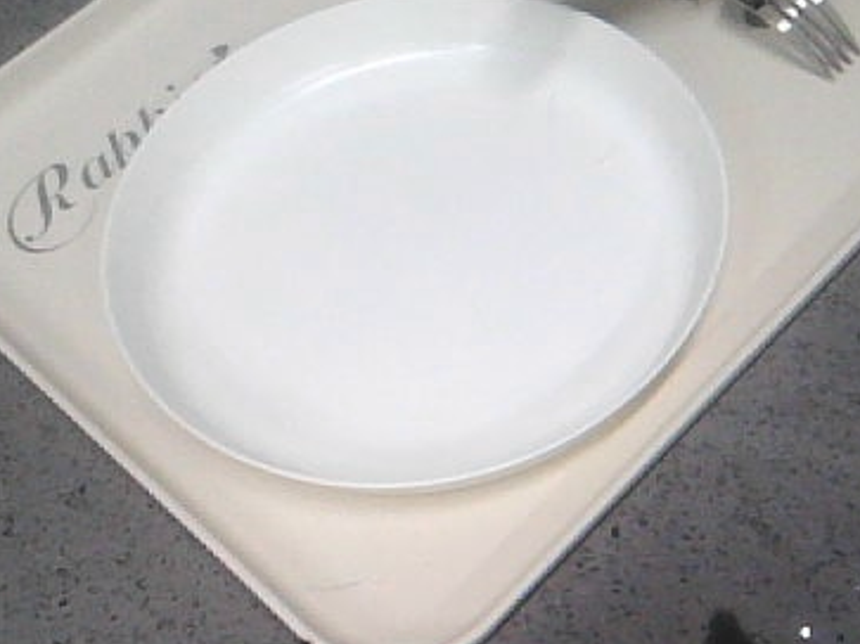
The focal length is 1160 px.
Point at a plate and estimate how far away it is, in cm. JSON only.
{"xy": [418, 237], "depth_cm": 35.8}
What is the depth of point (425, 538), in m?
0.31
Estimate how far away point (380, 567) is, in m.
0.31
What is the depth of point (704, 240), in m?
0.34
